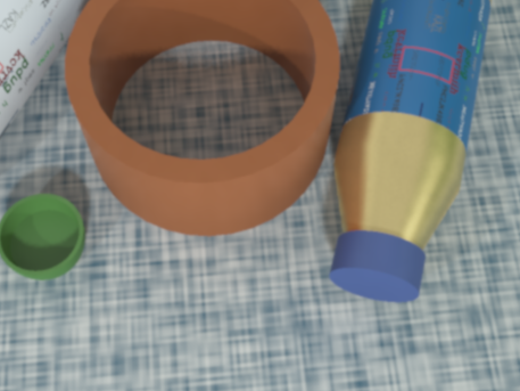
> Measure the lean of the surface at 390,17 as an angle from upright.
Approximately 50°
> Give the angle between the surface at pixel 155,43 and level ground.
Approximately 90°
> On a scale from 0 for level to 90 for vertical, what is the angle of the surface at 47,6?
Approximately 68°
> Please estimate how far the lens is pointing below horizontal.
Approximately 67°
